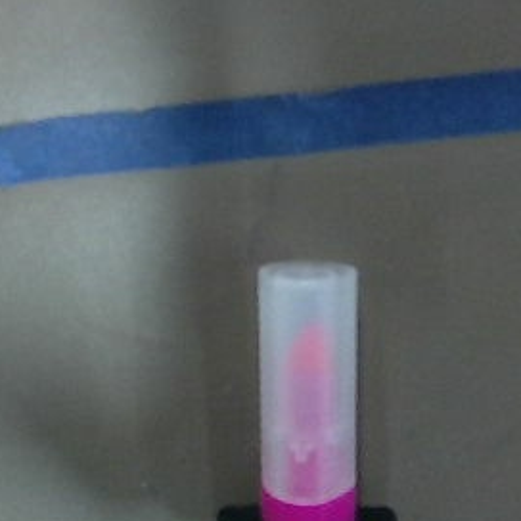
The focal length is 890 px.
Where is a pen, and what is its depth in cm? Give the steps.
Position in the image: (305, 299)
Opposite edges: (263, 481), (355, 481)
Span in the image = 355 − 263 = 92 px
Physical span ≈ 1.5 cm
Distance from the camera = focal length × physical span / span in the image = 890 × 1.5 / 92 = 14.5 cm
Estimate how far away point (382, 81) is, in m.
0.147
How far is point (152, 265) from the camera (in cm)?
15.6
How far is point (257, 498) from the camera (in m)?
0.166
